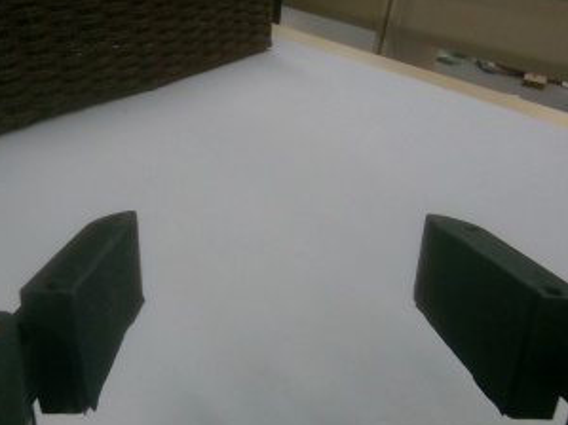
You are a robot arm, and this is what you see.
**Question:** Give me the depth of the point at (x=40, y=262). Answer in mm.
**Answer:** Somewhere near 223 millimetres.

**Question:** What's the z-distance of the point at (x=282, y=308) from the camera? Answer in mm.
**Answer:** It's 217 millimetres away.

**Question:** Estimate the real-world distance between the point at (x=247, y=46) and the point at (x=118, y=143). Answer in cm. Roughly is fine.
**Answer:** About 23 centimetres apart.

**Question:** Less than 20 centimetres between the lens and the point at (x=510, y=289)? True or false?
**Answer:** true

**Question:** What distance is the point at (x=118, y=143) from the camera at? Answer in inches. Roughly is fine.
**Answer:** The point at (x=118, y=143) sits about 13 inches away.

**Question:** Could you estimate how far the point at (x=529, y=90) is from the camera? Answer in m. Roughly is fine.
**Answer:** Depth: 2.23 metres.

